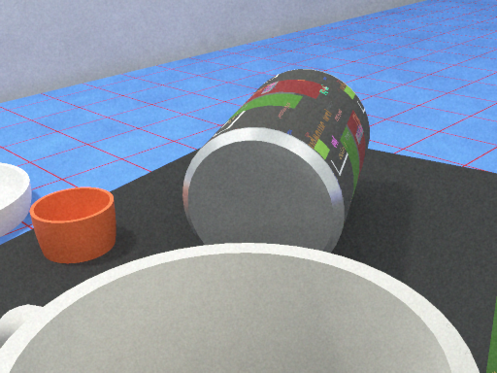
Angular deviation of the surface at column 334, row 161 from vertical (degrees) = 32
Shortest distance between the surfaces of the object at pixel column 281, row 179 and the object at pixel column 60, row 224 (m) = 0.05
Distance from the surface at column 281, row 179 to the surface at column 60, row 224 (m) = 0.11
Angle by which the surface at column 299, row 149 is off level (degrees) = 53
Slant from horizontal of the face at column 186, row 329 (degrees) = 90
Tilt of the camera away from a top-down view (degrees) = 66
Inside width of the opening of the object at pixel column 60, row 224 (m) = 0.04
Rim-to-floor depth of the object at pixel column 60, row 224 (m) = 0.02
